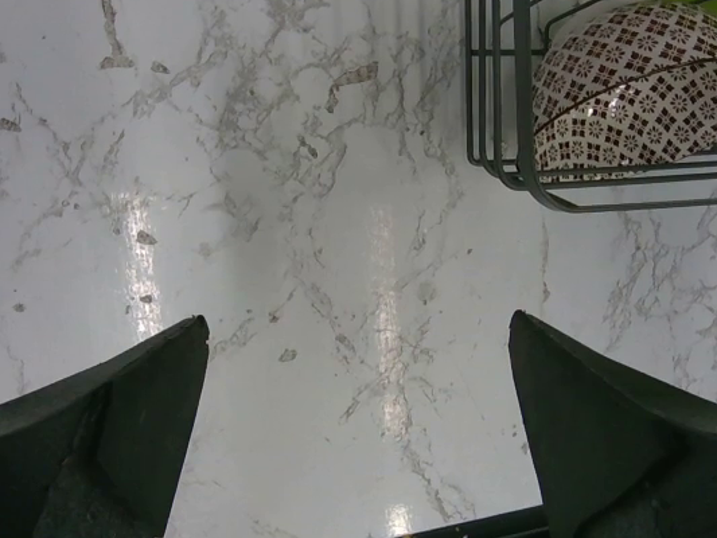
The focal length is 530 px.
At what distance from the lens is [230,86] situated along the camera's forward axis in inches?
11.11

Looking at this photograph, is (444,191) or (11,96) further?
(444,191)

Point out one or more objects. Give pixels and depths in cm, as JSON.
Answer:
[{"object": "marble table", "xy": [261, 206], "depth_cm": 29.7}]

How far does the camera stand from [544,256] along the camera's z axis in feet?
1.123

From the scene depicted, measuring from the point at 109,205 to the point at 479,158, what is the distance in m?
0.212

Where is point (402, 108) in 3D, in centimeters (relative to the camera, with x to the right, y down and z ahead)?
(2.6, -9.3, 30.5)

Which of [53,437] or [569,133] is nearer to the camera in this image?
[53,437]

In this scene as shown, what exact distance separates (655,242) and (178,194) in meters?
0.313

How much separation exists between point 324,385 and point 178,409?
8.05 inches

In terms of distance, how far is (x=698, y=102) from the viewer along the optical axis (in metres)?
0.271

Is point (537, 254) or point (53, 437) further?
point (537, 254)

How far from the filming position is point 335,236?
0.309 metres

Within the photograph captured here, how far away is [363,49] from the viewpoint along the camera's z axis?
29.4cm

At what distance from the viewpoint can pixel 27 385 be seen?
0.287 metres

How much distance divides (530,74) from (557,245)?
169 millimetres

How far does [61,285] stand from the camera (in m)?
0.281

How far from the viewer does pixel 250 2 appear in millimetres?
277

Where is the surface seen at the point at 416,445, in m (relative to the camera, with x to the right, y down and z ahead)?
(0.038, 0.116, 0.347)
